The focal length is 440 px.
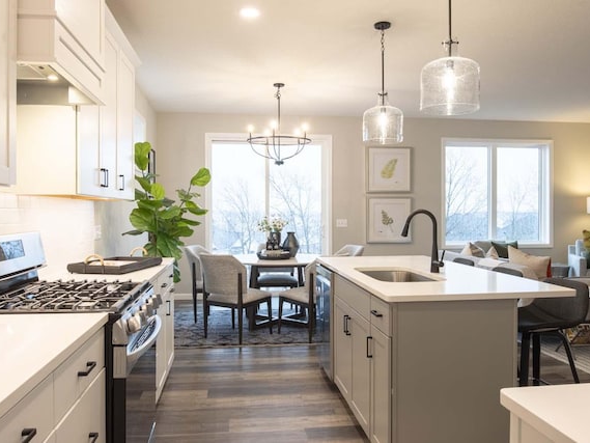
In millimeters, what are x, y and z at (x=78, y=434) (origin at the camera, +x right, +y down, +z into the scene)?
(-622, 610, 1253)

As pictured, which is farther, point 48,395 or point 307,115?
point 307,115

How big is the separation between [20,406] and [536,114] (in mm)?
7220

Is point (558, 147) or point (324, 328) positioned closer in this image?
point (324, 328)

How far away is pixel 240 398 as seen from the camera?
296cm

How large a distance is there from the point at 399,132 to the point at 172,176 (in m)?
3.80

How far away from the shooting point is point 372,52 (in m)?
3.98

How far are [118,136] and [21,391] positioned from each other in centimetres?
232

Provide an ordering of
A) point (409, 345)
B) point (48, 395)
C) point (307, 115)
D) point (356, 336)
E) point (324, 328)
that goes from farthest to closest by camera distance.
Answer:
point (307, 115) → point (324, 328) → point (356, 336) → point (409, 345) → point (48, 395)

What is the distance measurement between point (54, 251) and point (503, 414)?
2.52 metres

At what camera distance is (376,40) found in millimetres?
3712

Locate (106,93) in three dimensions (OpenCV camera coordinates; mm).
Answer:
(-1132, -765, 2620)

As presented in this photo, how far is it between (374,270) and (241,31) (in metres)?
2.17

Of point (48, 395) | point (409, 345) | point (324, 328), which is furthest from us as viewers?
point (324, 328)

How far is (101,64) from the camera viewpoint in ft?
6.82

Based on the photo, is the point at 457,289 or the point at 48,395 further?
the point at 457,289

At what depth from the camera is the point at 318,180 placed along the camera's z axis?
6736mm

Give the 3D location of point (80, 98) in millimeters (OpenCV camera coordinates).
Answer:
(-1008, -579, 2050)

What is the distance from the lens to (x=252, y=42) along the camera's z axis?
3732 millimetres

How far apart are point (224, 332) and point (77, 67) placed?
3311mm

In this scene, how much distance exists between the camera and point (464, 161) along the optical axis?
698 cm

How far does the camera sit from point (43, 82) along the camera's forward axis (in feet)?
6.27

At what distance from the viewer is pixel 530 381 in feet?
10.3
